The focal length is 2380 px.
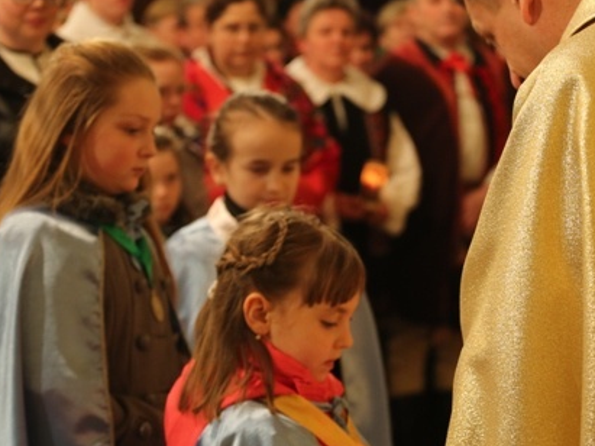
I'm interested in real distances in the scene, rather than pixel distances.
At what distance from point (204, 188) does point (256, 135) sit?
5.88 feet

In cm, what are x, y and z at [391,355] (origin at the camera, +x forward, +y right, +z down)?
(1071, 42, 59)

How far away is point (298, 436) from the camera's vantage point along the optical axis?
4451 millimetres

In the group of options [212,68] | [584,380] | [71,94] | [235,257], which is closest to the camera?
[584,380]

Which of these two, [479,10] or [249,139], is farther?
[249,139]

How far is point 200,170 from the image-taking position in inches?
318

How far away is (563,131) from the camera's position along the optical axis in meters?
3.75

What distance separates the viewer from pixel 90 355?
17.6 ft

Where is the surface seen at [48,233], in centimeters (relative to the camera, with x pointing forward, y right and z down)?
(540, -56, 2)

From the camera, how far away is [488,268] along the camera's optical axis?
3.83 meters

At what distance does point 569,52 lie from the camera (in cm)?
381

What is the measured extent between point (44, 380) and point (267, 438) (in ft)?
3.52

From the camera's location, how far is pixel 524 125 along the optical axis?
3.83 m

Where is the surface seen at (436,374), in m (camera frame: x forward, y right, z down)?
(10.80, 0.63, 0.69)

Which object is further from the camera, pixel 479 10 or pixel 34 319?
pixel 34 319

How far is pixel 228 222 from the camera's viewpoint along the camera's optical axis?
6152mm

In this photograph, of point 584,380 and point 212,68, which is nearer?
point 584,380

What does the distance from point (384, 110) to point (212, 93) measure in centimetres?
119

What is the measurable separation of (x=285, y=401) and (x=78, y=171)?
1.20 metres

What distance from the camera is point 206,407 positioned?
4578 mm

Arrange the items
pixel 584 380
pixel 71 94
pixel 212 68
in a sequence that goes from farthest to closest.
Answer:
pixel 212 68 > pixel 71 94 > pixel 584 380

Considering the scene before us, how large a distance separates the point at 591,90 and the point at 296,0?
1122 cm

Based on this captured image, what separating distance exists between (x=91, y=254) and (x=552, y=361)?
1.94 meters
